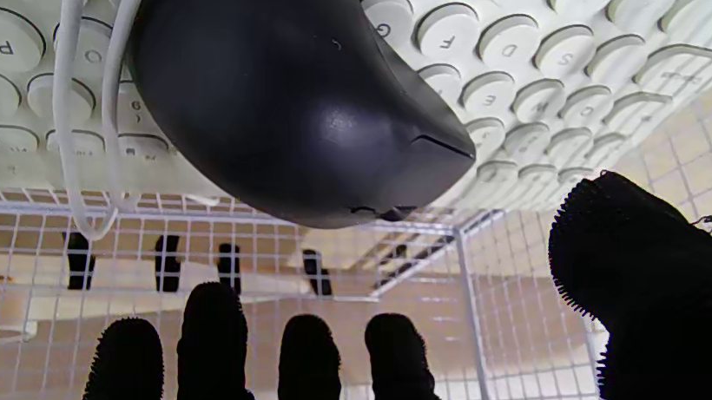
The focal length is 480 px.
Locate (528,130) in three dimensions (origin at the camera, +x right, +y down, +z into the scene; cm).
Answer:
(5.9, -2.3, 16.5)

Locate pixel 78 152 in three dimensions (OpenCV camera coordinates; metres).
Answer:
(-0.089, -0.015, 0.153)

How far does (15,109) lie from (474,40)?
129 mm

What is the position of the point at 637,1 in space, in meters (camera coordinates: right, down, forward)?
(0.071, -0.050, 0.125)

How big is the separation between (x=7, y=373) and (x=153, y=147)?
0.342 meters

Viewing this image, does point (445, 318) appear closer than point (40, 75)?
No

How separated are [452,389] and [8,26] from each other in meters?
0.450

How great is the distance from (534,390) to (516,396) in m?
0.024

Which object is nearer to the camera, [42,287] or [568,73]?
[568,73]

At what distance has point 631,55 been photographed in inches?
5.54

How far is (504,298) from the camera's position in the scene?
523mm

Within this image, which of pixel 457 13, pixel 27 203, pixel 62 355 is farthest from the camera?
pixel 62 355

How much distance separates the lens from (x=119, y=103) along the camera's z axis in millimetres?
136

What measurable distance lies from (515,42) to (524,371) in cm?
45.3

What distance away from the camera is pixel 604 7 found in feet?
0.412

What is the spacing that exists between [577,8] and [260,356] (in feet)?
1.235

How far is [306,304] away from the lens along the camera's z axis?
1.458ft

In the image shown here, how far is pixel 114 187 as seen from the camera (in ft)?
0.560

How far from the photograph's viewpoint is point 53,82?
128mm

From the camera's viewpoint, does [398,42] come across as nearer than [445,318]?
Yes

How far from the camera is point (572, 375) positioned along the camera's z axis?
51.0 centimetres

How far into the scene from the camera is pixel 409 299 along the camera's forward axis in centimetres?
47.2

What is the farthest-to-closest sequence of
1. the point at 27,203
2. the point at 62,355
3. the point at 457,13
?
the point at 62,355
the point at 27,203
the point at 457,13
